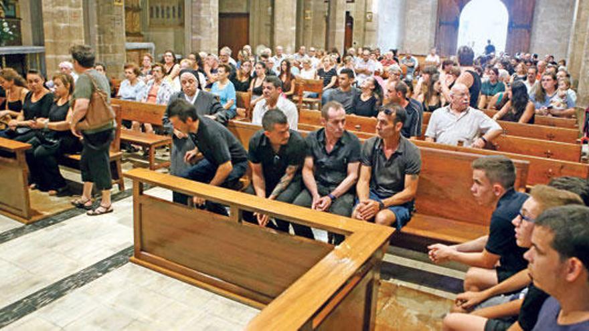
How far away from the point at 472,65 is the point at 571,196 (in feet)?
16.1

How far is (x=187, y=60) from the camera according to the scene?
8.52 meters

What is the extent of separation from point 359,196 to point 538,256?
2.41 meters

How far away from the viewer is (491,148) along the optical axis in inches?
217

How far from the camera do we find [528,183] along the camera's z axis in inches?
189

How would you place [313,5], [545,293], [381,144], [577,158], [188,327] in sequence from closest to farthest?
[545,293], [188,327], [381,144], [577,158], [313,5]

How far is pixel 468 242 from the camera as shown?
3502 millimetres

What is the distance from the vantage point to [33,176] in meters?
6.44

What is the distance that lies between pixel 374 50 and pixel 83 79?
13.7 meters

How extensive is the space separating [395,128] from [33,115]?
4.63 m

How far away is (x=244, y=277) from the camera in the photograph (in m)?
3.87

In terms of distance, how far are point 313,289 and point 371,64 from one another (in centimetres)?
1265

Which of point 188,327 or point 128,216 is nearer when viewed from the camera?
point 188,327

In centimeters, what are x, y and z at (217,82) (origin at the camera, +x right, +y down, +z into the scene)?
(-113, -121, 759)

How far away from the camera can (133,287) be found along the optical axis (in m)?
4.12

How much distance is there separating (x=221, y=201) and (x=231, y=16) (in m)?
15.0

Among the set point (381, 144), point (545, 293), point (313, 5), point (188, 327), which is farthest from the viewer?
point (313, 5)

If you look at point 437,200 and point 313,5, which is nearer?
point 437,200

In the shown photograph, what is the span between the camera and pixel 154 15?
15.0 metres

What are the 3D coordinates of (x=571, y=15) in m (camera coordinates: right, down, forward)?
(12.97, -7.01, 24.33)

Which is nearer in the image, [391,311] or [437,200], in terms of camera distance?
[391,311]

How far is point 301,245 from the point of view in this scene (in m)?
3.53

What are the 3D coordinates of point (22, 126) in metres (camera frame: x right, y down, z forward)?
(-3.40, -0.49, 6.50)
